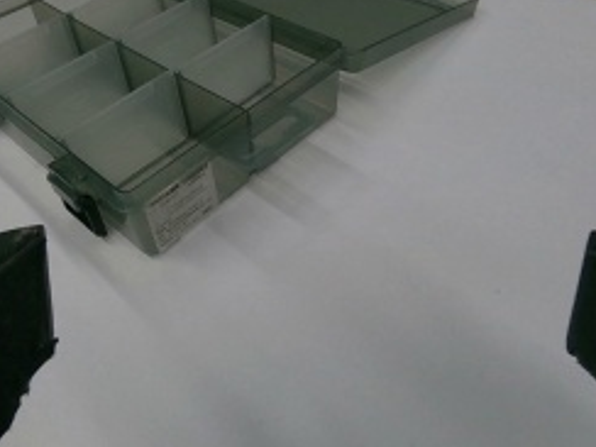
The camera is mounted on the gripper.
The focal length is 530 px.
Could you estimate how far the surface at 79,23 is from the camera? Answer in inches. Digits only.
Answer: 11.0
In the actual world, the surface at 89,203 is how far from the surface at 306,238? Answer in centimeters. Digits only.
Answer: 9.2
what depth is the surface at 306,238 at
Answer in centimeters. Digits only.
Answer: 22.9
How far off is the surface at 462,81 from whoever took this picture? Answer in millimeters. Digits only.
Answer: 299
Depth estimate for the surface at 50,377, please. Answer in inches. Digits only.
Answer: 7.5
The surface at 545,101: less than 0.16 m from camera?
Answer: no
